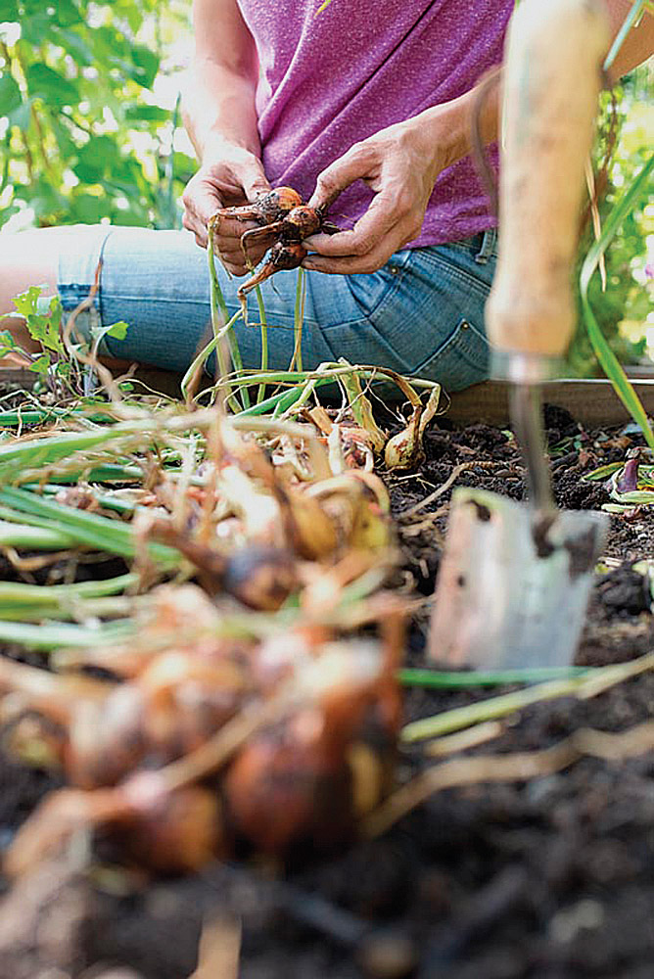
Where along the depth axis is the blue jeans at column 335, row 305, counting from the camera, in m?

1.42

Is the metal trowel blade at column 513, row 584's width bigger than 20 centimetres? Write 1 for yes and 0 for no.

0

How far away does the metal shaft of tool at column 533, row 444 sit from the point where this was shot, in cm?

77

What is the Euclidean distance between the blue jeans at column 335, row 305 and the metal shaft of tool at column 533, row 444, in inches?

27

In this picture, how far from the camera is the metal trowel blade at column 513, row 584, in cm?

80

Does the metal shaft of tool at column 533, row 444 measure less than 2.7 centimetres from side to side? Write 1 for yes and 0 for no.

1

